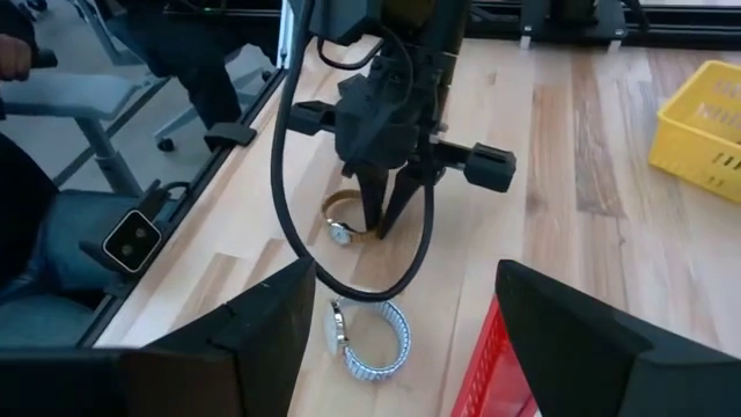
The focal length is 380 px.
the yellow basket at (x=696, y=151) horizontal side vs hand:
right
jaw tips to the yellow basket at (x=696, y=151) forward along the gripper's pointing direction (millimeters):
218
